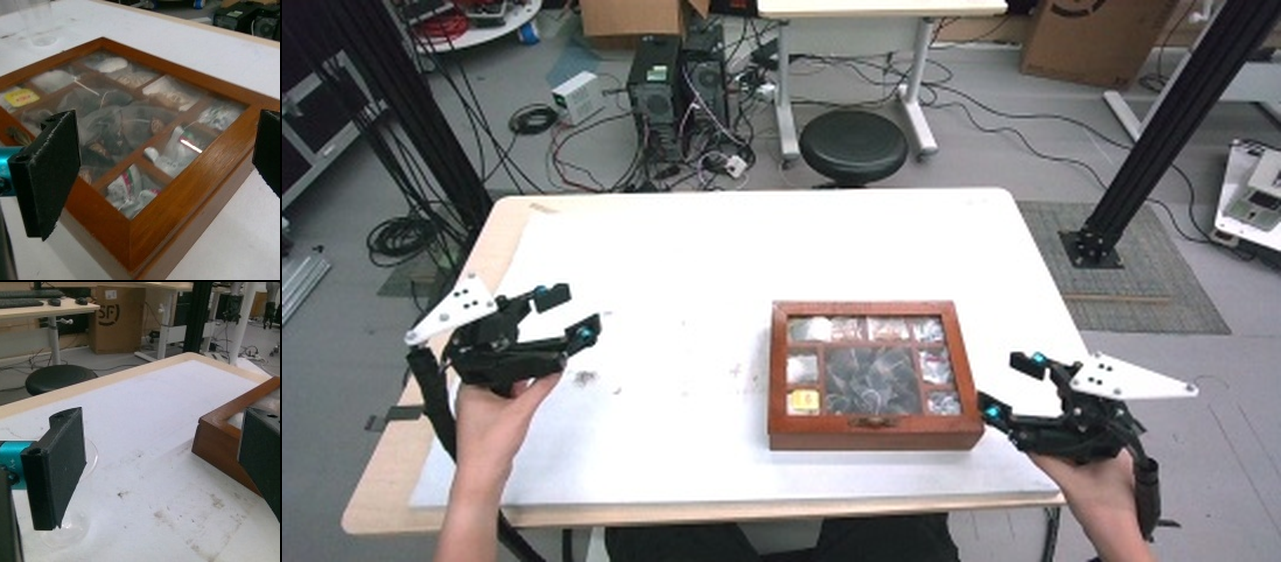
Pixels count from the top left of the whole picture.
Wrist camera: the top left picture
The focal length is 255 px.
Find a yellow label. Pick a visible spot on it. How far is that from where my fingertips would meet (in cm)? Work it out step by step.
Where the fingertips would meet: at (166, 154), depth ≈ 11.2 cm
Yellow label: at (21, 97), depth ≈ 26.5 cm
Ahead = object depth - fingertip depth = 26.5 - 11.2 = 15.3 cm
Right of the fingertips ≈ -14.0 cm
Down from the fingertips ≈ -5.1 cm
Straight-line distance = √(ahead² + right² + down²) = √(15.3² + (-14.0)² + (-5.1)²) = 21.4 cm
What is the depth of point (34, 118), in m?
0.24
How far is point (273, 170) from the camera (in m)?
0.10
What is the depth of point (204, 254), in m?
0.19
